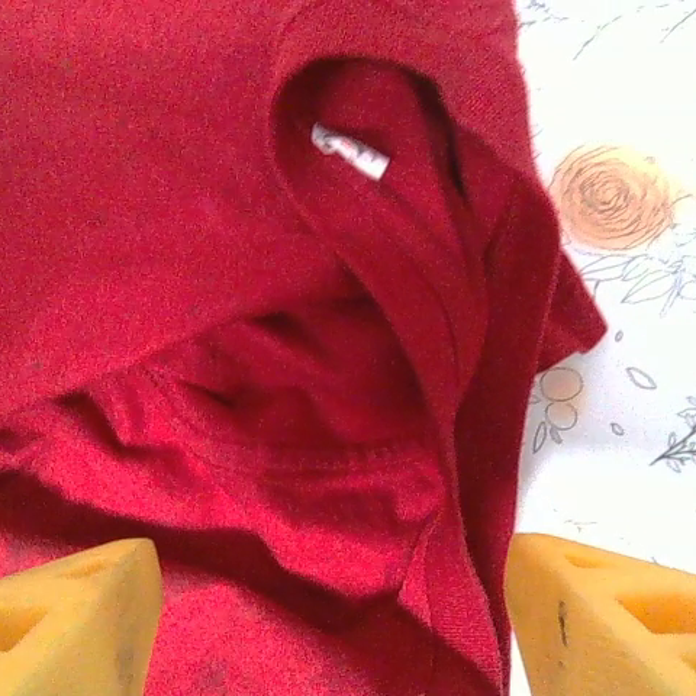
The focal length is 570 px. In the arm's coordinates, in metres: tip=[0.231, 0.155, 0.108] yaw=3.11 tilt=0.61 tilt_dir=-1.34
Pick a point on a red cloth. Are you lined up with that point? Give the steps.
Red cloth: pixel (150, 319)
Spot straight below the gripper: (380, 501)
Error right in the picture ≈ -0.067 m
Error up in the picture ≈ 0.057 m
Picture right, in the arm's axes = (cos(yaw), sin(yaw)) = (cos(3.11), sin(3.11)) = (-1.000, 0.032)
Picture up, in the arm's axes = (-sin(yaw), cos(yaw)) = (-0.032, -1.000)
Move = error right × picture right + error up × picture up = -0.067 × (-1.000, 0.032) + 0.057 × (-0.032, -1.000) = (0.065, -0.059) m
New position = tip + move = (0.231, 0.155) + (0.065, -0.059) = (0.296, 0.096) m
Distance to move = √(0.065² + (-0.059)²) = 0.088 m
Lined up (within 0.02 m)? 0.088 ≥ 0.02, so no
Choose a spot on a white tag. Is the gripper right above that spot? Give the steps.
White tag: pixel (371, 163)
Spot straight below the gripper: (380, 501)
Error right in the picture ≈ 0.004 m
Error up in the picture ≈ 0.101 m
Picture right, in the arm's axes = (cos(yaw), sin(yaw)) = (cos(3.11), sin(3.11)) = (-1.000, 0.032)
Picture up, in the arm's axes = (-sin(yaw), cos(yaw)) = (-0.032, -1.000)
Move = error right × picture right + error up × picture up = 0.004 × (-1.000, 0.032) + 0.101 × (-0.032, -1.000) = (-0.007, -0.101) m
New position = tip + move = (0.231, 0.155) + (-0.007, -0.101) = (0.224, 0.054) m
Distance to move = √((-0.007)² + (-0.101)²) = 0.101 m
Lined up (within 0.02 m)? 0.101 ≥ 0.02, so no
